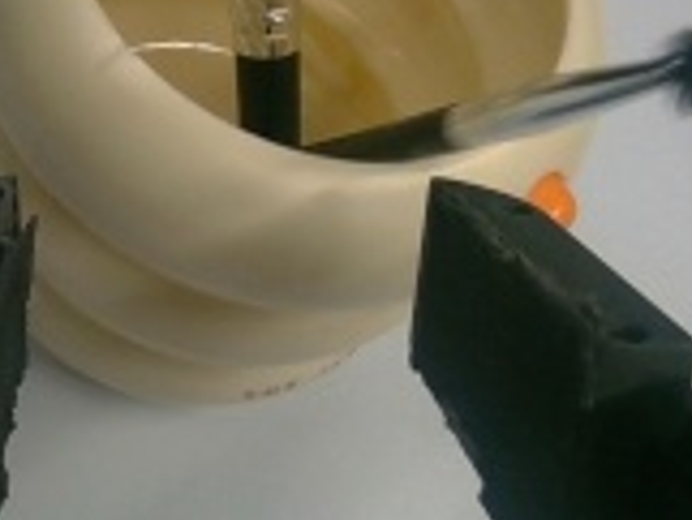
what is distance of the spot at (552, 83) to the camera
138 millimetres
Work out how far the spot at (406, 161) is from the camera's viewpoint.
129 millimetres
Could you work out the distance between the spot at (612, 225) and the cup located at (199, 212)?
173 millimetres
Is the cup located at (199, 212) less than 190 millimetres out from the lens? Yes or no?
Yes
Tell me how far into the scene the spot at (612, 225) sits, measured from the camera.
271 millimetres
For this image, determine the depth of the spot at (212, 410).
211 millimetres
what is distance of the spot at (431, 62) to the camera
187 millimetres
What is the depth separation between the spot at (191, 277) and the spot at (462, 27), the farther of the two?
45 millimetres
